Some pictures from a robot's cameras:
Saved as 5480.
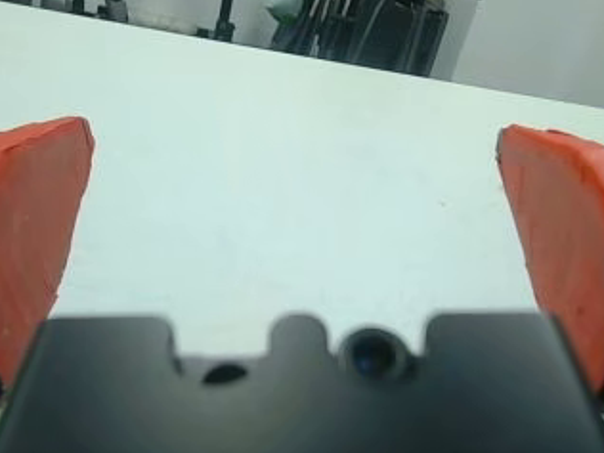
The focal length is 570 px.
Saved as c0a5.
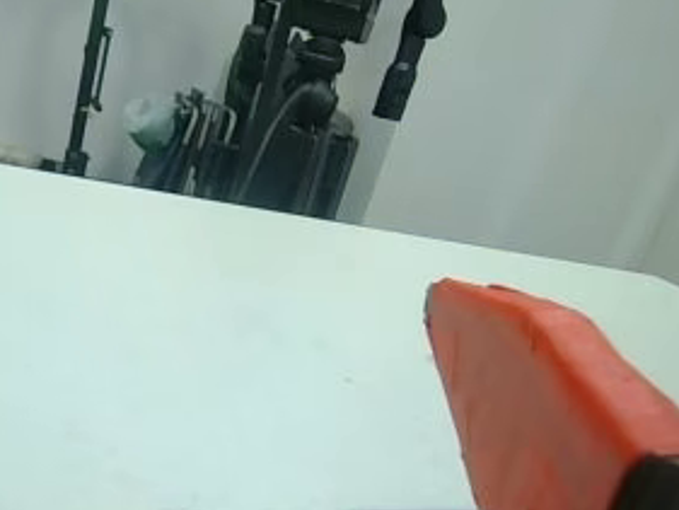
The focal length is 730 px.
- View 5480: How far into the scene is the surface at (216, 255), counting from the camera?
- about 0.255 m
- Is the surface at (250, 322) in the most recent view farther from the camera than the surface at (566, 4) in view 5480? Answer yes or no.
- no
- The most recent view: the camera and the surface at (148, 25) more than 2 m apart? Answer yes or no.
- yes
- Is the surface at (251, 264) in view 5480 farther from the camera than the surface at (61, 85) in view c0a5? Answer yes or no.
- no
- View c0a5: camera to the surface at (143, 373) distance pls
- about 0.308 m
